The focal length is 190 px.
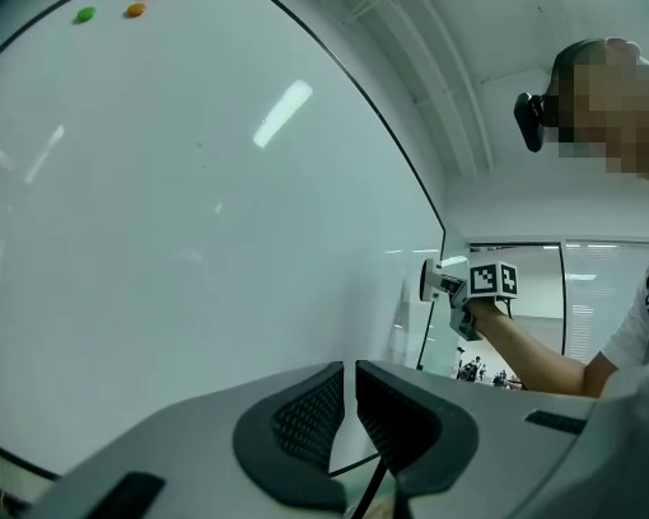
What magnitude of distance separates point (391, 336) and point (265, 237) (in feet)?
1.278

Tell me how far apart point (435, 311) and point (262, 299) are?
2.272 ft

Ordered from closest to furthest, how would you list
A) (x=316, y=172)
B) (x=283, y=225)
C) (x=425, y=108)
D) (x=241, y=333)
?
(x=241, y=333) < (x=283, y=225) < (x=316, y=172) < (x=425, y=108)

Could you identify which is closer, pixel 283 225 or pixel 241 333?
pixel 241 333

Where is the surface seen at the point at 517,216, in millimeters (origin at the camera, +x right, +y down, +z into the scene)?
(1943, -472, 1397)

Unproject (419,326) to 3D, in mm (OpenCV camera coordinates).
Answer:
(312, 221, 567)

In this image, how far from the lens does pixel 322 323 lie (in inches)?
12.08

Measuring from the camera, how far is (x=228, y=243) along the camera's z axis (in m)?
0.221

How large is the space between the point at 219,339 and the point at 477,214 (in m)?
2.389

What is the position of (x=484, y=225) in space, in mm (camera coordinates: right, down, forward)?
(1639, -375, 1600)

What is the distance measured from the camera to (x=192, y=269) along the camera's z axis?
19.3 centimetres

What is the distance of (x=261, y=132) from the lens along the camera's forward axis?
0.248m

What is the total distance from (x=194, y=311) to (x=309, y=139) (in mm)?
308

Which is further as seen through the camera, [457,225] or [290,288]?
[457,225]

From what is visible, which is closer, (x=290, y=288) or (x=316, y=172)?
(x=290, y=288)

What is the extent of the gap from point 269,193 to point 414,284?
1.566 feet

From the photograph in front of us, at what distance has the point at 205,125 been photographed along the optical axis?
0.650ft

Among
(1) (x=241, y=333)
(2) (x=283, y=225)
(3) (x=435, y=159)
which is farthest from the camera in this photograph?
(3) (x=435, y=159)

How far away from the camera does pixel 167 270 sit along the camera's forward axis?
0.577 ft

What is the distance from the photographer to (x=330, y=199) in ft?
1.084

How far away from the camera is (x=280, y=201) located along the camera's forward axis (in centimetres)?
26.8

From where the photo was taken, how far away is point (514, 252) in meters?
2.242

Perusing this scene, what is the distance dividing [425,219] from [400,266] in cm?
25.6
